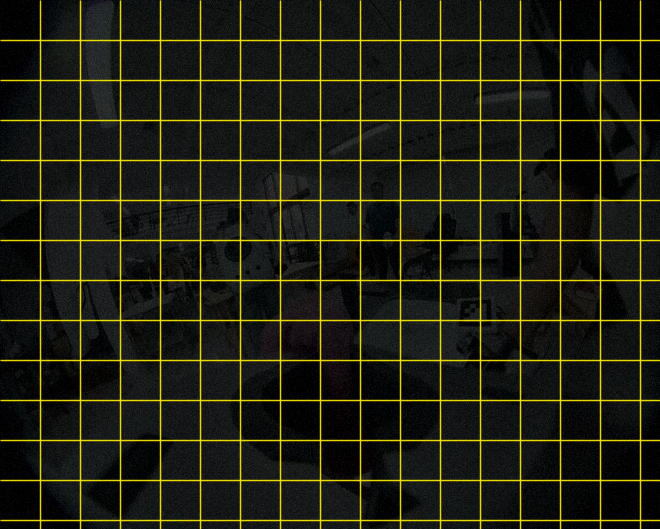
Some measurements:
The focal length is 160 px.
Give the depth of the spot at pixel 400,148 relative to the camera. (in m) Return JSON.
{"estimate_m": 2.98}
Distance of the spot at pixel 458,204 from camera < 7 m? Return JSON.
{"estimate": true}
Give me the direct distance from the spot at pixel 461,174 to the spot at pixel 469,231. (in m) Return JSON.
{"estimate_m": 1.28}
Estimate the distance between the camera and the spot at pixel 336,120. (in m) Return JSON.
{"estimate_m": 1.99}
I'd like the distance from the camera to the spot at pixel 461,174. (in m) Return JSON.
{"estimate_m": 2.56}
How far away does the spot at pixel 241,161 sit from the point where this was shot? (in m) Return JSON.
{"estimate_m": 2.35}
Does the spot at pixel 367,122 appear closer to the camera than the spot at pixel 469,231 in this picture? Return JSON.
{"estimate": true}
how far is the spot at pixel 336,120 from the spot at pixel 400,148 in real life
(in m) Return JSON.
{"estimate_m": 1.86}
